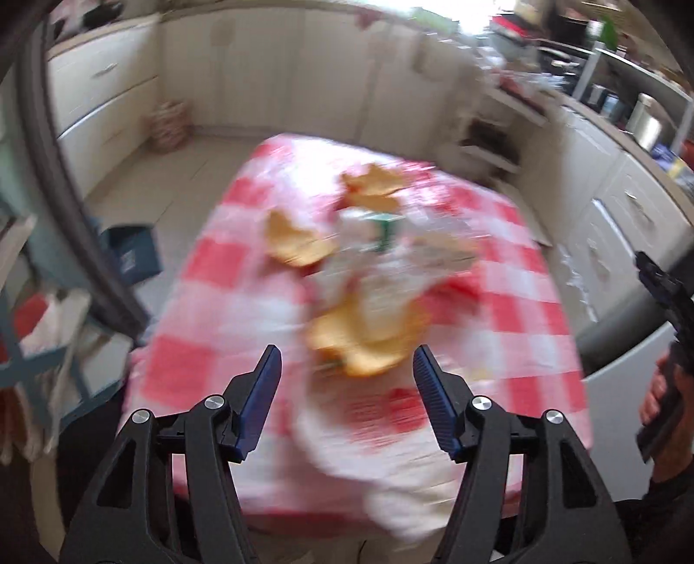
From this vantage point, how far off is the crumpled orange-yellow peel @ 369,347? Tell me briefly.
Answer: 0.207 meters or so.
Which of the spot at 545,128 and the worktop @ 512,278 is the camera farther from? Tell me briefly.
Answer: The spot at 545,128 is deeper.
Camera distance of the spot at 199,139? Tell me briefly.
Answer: 1.139 meters or so.
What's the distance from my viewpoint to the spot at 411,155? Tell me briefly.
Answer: 1.237 meters or so.
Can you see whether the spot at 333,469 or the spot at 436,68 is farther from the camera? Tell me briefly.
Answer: The spot at 436,68 is the more distant one.
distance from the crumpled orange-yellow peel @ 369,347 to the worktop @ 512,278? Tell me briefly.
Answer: Around 0.254 meters, point to point.
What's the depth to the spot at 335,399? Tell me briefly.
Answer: 0.190 meters, roughly.
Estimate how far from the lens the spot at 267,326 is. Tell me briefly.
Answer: Approximately 0.214 meters.
